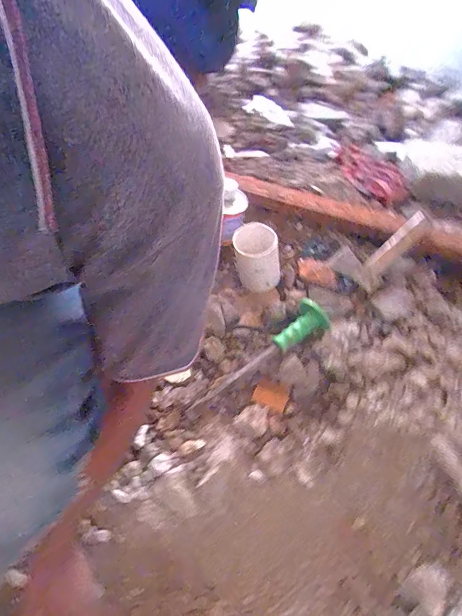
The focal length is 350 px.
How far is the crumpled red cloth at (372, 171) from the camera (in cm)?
97.6
